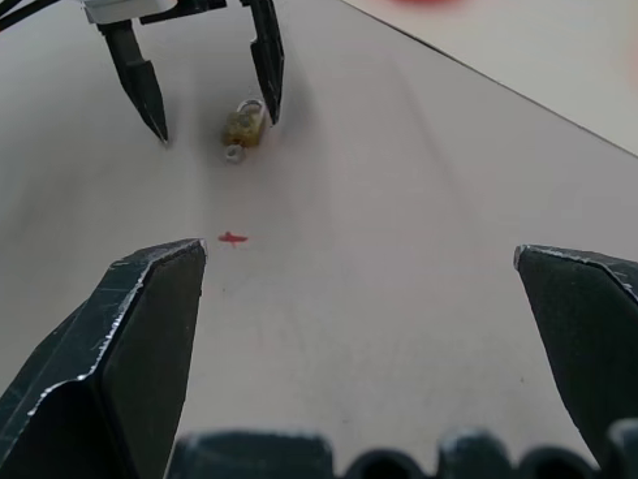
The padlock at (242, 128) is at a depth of 330 mm.
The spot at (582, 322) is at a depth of 79 mm.
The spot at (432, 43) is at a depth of 391 mm.
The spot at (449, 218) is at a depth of 291 mm.
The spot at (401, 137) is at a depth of 332 mm.
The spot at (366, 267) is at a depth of 274 mm.
